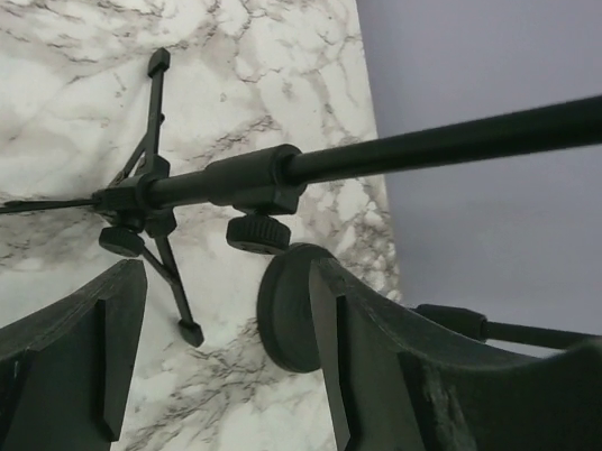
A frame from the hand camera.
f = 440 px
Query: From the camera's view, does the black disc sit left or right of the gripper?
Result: Right.
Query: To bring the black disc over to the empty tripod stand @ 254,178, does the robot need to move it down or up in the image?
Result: Up.
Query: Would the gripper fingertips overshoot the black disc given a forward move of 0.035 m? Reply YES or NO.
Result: NO.
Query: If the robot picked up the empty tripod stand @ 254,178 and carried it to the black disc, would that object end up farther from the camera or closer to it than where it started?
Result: Farther.
